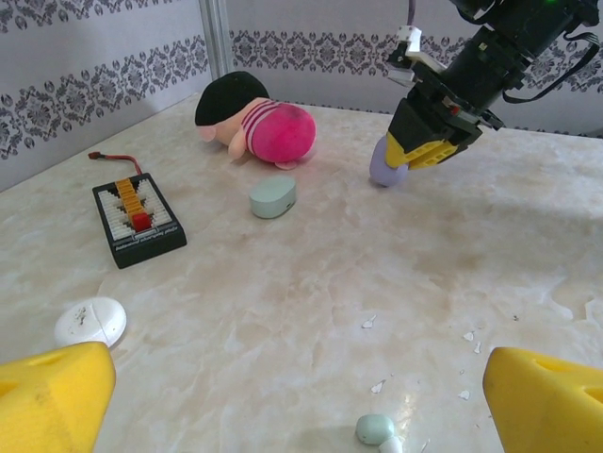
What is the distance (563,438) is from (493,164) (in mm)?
468

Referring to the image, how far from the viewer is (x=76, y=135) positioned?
550mm

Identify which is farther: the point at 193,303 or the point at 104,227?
the point at 104,227

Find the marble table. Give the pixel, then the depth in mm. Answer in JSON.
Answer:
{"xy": [283, 274], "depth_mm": 330}

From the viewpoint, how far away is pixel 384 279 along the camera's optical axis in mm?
317

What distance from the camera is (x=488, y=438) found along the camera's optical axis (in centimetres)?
21.2

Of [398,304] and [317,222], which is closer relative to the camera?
[398,304]

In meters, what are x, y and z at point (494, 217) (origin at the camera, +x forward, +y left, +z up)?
(0.380, -0.205, 0.012)

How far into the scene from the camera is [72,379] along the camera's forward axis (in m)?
0.078

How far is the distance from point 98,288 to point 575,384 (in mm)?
342

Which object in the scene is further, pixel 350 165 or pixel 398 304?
pixel 350 165

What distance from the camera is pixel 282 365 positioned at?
25.7cm

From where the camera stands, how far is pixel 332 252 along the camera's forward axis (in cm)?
35.0

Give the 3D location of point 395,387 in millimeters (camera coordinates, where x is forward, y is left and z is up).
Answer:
(240, -65, -103)

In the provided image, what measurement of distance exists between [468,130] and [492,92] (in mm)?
39

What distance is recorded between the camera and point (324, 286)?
0.316m

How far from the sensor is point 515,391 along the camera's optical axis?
0.079m

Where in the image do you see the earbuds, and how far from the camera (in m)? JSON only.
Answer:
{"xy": [375, 428], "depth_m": 0.208}

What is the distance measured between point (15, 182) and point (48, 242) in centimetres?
17.3
